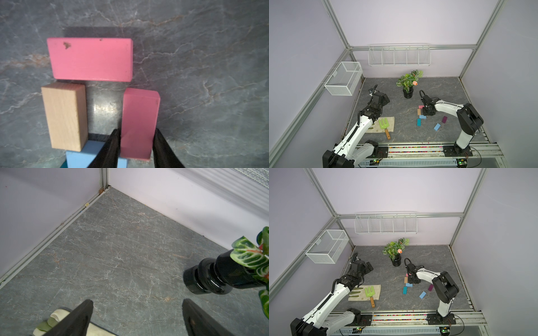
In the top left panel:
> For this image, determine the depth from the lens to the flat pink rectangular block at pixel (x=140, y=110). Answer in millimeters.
About 76 mm
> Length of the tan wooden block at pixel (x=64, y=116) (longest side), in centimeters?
About 6.1 cm
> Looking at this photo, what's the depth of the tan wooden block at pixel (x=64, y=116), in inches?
About 3.2 in
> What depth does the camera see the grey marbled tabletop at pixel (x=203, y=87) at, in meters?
About 0.083 m
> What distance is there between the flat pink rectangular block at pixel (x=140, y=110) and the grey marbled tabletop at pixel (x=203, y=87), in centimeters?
About 5.9 cm
